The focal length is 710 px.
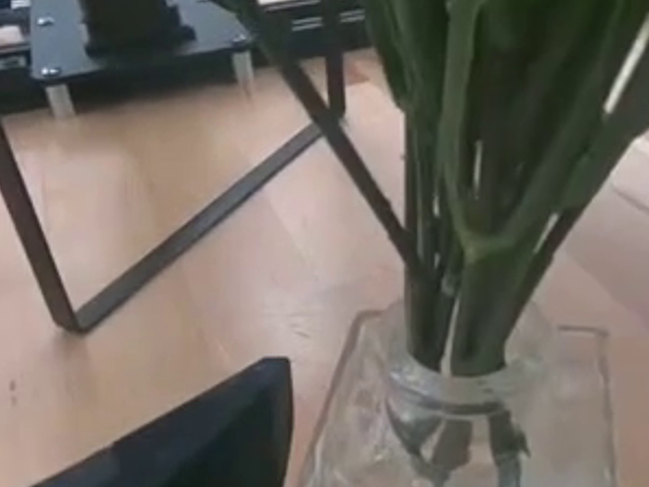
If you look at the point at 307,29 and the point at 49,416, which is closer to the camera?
the point at 49,416

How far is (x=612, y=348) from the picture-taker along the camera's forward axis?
221 mm

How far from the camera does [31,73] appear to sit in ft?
1.408

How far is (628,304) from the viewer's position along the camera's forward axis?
0.238 metres

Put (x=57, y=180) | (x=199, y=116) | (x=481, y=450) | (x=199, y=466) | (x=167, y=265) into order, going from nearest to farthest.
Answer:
(x=199, y=466)
(x=481, y=450)
(x=167, y=265)
(x=57, y=180)
(x=199, y=116)

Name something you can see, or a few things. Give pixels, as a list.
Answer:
- glass vase (457,483)

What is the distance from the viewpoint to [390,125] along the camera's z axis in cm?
37.7

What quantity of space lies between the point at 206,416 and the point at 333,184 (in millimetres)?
251

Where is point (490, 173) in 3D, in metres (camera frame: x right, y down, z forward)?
(0.019, -0.008, 0.077)

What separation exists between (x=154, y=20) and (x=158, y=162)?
132 millimetres

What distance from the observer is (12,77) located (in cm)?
42.7

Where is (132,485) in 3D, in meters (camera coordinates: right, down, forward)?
(-0.017, 0.022, 0.067)

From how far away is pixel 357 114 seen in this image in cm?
39.3

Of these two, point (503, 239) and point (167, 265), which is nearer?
point (503, 239)

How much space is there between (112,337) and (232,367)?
4.8 cm

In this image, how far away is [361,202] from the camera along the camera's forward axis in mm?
314

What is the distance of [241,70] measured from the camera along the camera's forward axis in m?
0.442

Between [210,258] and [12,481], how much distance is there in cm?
11.0
